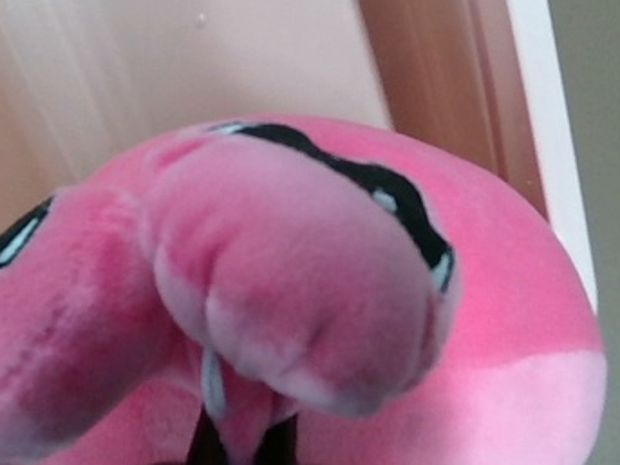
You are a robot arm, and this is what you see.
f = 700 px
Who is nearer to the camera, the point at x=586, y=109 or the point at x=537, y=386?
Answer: The point at x=537, y=386.
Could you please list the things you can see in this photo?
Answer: I can see a pink plush object with black and pale blue patches, in front of a smooth pale and brown panelled surface with a white edge.
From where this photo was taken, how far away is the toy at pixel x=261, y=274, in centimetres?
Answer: 11 cm.
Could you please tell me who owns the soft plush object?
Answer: I'm sorry, but the photo can't show who owns it, so I can't tell.
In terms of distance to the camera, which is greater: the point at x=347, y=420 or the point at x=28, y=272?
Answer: The point at x=347, y=420.
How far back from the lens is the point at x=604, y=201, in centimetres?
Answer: 38 cm.
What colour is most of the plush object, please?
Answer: It is mostly pink.
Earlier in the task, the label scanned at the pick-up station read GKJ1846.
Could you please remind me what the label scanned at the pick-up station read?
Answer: It read GKJ1846.
